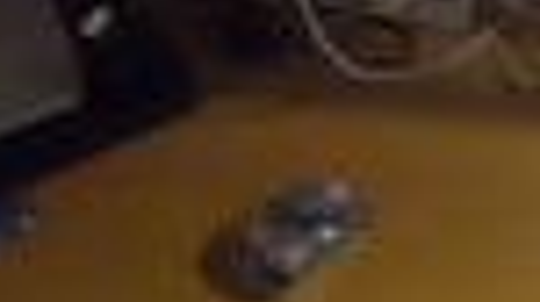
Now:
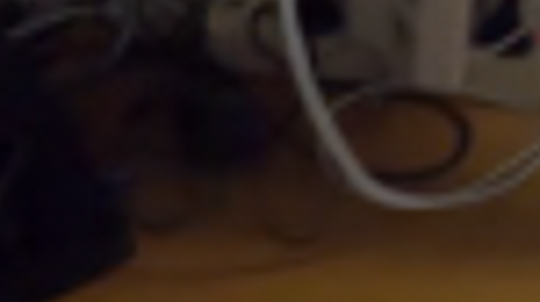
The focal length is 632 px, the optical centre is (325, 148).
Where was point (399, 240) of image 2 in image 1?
[359, 101]
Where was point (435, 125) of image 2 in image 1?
[388, 36]
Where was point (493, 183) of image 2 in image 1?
[422, 72]
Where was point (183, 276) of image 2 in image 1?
[230, 117]
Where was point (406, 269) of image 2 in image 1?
[361, 116]
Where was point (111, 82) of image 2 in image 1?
[178, 9]
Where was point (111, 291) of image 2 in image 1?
[187, 125]
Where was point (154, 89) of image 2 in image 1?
[208, 14]
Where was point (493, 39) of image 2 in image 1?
out of view
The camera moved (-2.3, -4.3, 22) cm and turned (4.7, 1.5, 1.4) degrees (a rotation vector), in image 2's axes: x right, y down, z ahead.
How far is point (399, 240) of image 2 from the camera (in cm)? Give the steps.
Match in image 1: (359, 101)
Lens distortion: small
With the camera's turn undone = (359, 101) rotated by (-4.7, -1.5, -1.4) degrees = (342, 152)
Disparity in y = 152 - 240 = -88 px
Pixels from centre = 152 - 148 = 4 px
Depth = (focal length × move down - pixels from centre × move ahead) / disparity = (632 × (-4.3) - 4 × 22) / (-88) = (-2717.6 - 88) / (-88) = -2805.6 / (-88) = 31.9 cm
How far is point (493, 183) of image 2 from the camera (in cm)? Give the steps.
Match in image 1: (422, 72)
Lens distortion: small
With the camera's turn undone = (422, 72) rotated by (-4.7, -1.5, -1.4) degrees = (403, 122)
Disparity in x = 403 - 493 = -90 px
Pixels from centre = 403 - 325 = 78 px
Depth = (focal length × move right - pixels from centre × move ahead) / disparity = (632 × (-2.3) - 78 × 22) / (-90) = (-1453.6 - 1716) / (-90) = -3169.6 / (-90) = 35.2 cm
